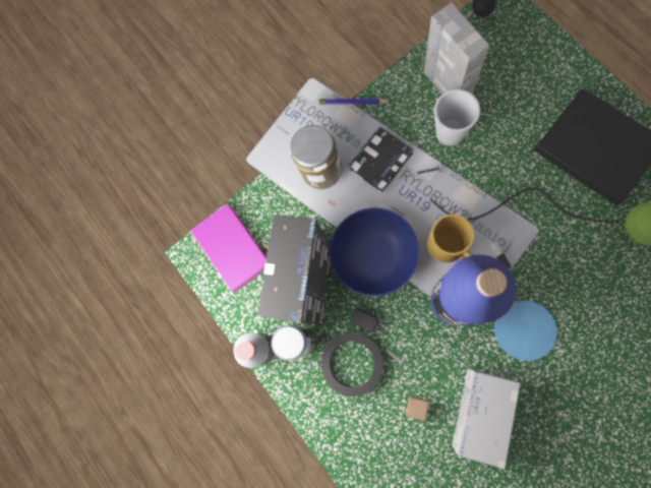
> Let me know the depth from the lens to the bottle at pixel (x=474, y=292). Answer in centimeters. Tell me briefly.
Maybe 59.1 cm.
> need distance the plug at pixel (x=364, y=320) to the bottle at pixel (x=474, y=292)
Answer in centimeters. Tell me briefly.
I'd say 29.5 cm.
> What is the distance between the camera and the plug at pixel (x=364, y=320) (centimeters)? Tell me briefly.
It's 85.4 cm away.
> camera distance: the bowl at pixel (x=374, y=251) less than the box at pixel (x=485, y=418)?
No.
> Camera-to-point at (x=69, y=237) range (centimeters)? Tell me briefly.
191.5 cm or so.
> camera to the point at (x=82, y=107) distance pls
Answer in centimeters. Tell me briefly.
Its depth is about 200.9 cm.
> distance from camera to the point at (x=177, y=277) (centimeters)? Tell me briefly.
Roughly 183.2 cm.
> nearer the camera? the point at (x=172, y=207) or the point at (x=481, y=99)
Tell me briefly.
The point at (x=481, y=99), it seems.
